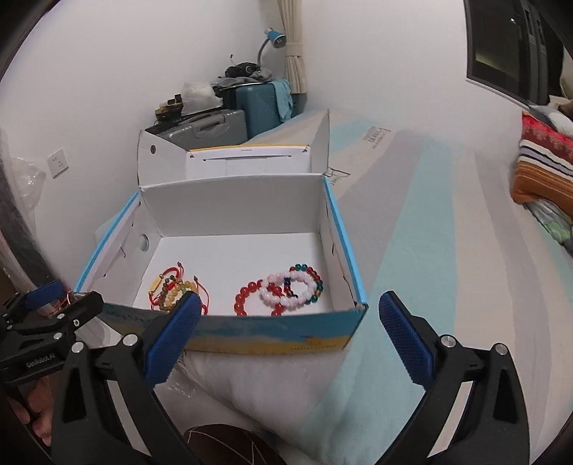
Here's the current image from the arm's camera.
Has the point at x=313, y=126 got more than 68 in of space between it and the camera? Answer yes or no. No
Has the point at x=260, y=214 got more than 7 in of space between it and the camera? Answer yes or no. Yes
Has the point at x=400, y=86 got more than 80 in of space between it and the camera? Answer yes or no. No
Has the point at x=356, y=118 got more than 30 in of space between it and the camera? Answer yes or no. Yes
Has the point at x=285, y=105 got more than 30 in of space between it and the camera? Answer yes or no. Yes
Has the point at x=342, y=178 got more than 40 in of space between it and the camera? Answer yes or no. No
